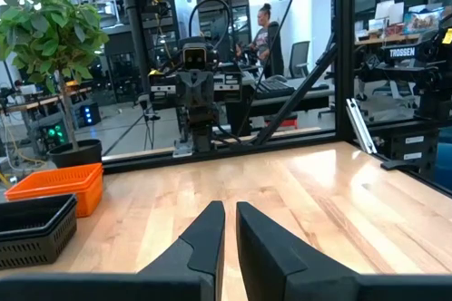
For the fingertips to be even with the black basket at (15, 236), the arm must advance 24 centimeters.
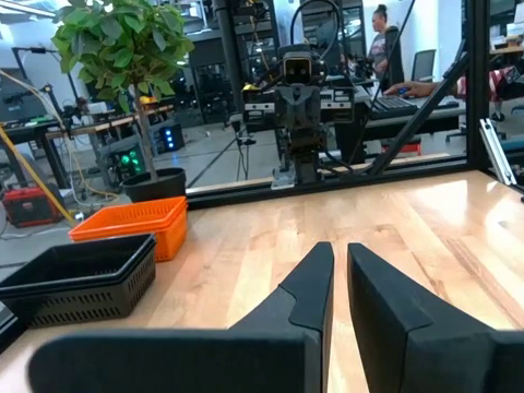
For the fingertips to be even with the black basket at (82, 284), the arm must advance 24 centimeters.
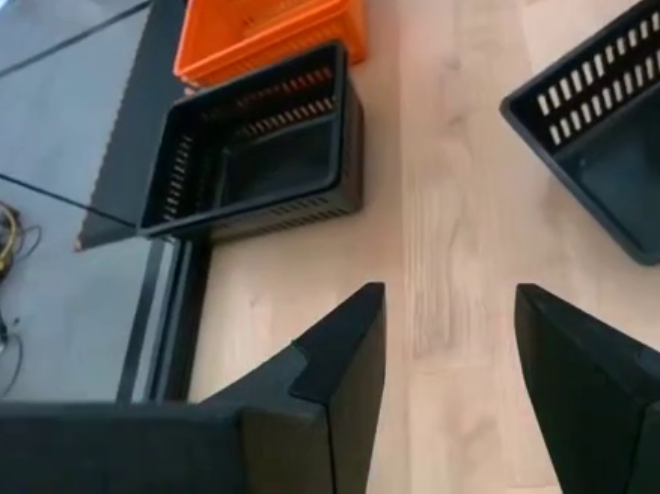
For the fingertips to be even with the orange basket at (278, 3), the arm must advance 40 centimeters.
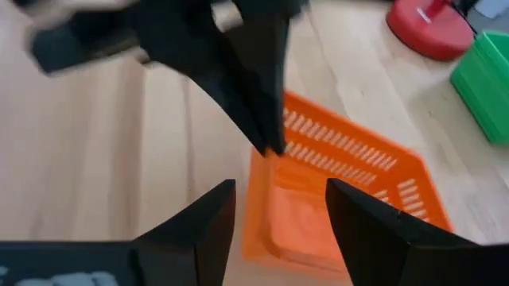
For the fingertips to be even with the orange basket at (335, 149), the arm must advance 10 centimeters.
